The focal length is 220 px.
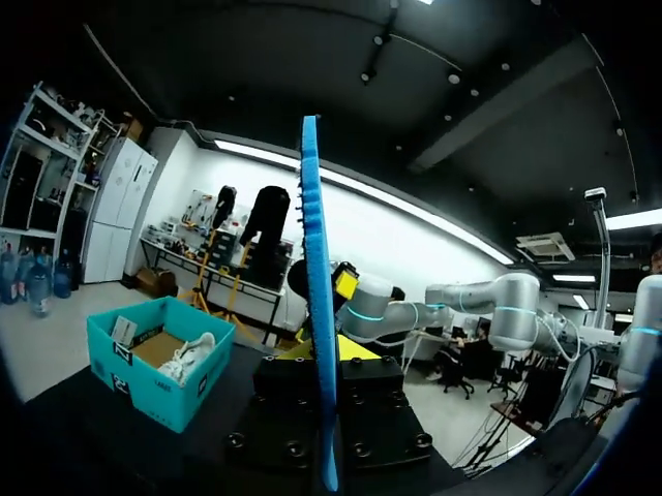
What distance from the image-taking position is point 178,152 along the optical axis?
2554 millimetres

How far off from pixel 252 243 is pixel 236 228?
2.237ft

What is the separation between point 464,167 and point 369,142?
1571 millimetres

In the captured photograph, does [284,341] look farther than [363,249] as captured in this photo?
No

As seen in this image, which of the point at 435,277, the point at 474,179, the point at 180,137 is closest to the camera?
the point at 180,137

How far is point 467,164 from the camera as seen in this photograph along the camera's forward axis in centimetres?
264.2

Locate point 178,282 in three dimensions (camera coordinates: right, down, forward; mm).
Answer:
(-2472, 481, 2953)

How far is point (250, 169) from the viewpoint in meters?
3.215

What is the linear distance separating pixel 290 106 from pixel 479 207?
12.066 feet

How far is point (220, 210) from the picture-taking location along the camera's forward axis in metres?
2.355

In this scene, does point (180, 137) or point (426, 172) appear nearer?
point (180, 137)

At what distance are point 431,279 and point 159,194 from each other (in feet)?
15.362

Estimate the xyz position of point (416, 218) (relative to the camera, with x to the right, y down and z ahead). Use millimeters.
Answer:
(1510, -603, 3540)

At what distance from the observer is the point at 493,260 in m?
3.797

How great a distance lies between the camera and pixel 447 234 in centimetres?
362.2

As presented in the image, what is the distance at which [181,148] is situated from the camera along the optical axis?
8.504 ft

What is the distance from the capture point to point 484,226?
333.1 centimetres
